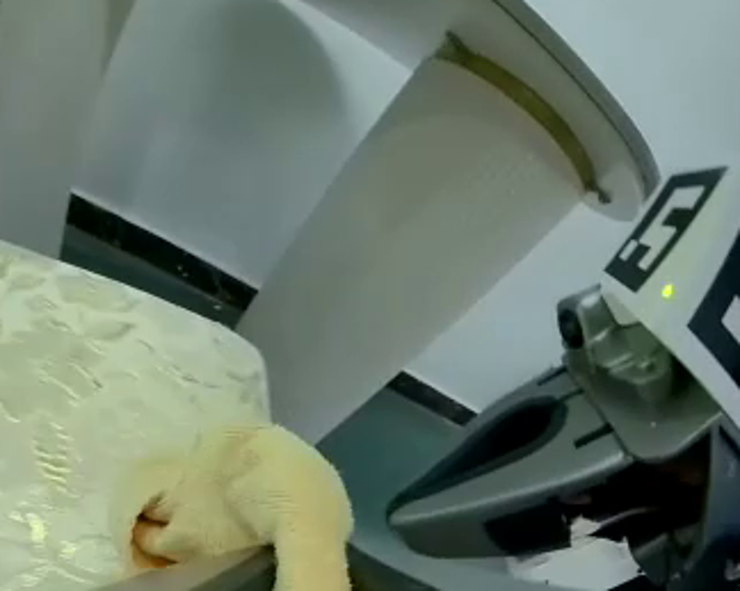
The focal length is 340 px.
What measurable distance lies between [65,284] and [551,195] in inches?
18.72

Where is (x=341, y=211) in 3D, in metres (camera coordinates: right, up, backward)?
(-0.037, 0.116, -0.477)

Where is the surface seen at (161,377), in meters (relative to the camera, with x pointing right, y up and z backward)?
(-0.109, -0.040, -0.156)

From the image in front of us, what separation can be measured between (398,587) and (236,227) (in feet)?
2.961

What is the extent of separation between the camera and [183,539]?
0.089 m

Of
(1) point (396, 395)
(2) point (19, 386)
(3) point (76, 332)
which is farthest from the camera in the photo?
(1) point (396, 395)

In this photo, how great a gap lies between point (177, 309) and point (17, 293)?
0.326 ft

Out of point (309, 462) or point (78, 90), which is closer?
point (309, 462)

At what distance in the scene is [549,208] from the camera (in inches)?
16.52

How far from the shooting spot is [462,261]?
438 millimetres

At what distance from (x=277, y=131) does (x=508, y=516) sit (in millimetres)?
850

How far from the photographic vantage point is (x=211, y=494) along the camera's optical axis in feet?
0.324

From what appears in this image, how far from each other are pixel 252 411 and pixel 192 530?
0.308 feet

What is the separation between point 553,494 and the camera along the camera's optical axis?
0.100m

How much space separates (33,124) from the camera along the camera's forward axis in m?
0.320

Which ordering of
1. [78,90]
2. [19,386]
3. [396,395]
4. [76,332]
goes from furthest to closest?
[396,395]
[78,90]
[76,332]
[19,386]

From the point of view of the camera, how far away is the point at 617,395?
121mm

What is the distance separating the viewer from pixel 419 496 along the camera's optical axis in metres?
0.135

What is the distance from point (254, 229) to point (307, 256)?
43.3 cm

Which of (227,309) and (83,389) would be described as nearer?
(83,389)

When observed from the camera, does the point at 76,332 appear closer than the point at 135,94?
Yes

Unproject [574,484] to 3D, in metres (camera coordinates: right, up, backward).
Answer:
(0.071, -0.058, -0.099)

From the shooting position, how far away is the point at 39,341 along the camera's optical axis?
0.120 m
